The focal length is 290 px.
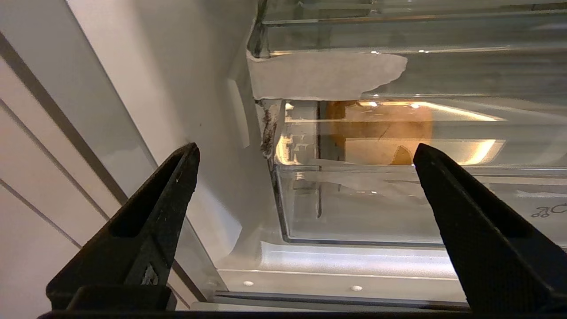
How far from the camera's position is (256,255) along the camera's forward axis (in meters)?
0.20

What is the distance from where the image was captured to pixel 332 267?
19.2 centimetres

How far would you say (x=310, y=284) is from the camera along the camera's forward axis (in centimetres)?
20.9
